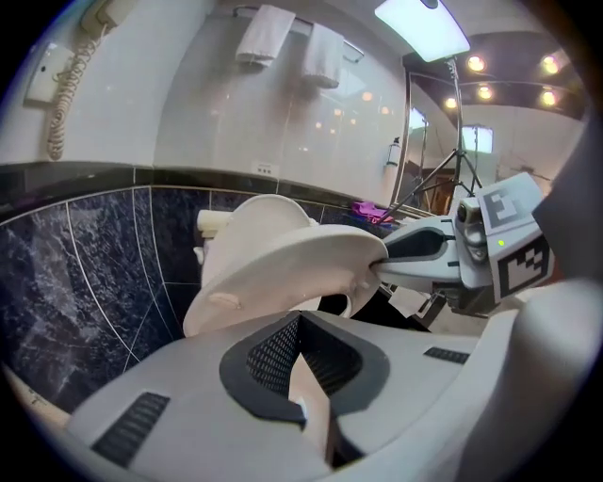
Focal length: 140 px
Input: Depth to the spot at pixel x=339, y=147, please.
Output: ~0.553 m.
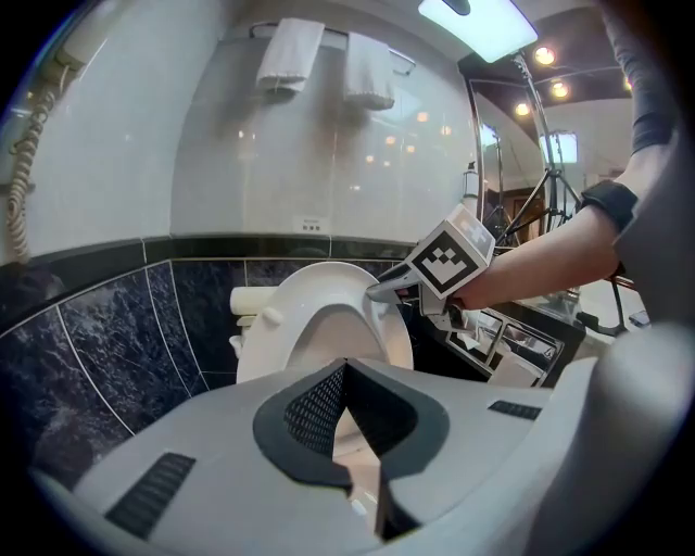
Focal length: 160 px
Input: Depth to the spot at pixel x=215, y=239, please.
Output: ~0.365 m.
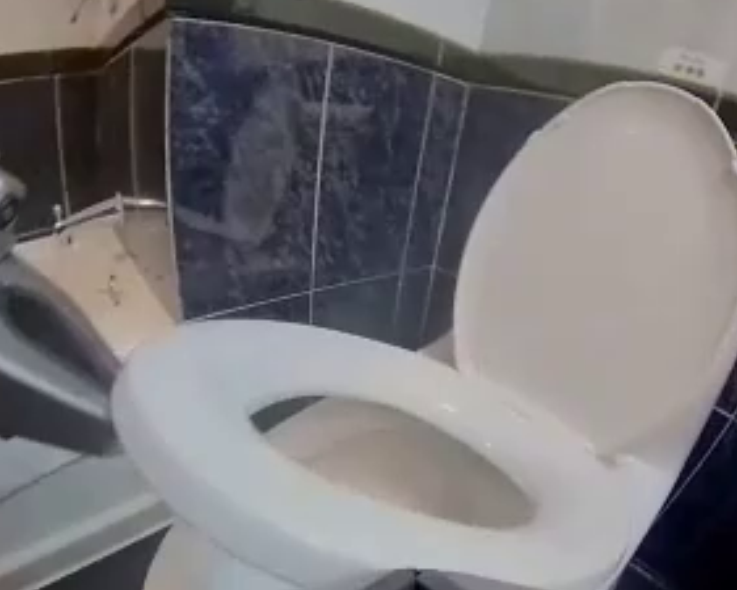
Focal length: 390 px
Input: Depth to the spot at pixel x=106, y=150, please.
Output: ~0.833 m.
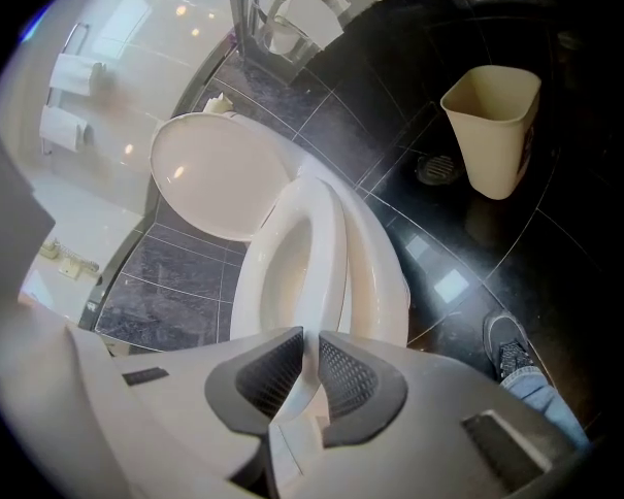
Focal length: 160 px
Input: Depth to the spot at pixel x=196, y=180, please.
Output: ~0.387 m.
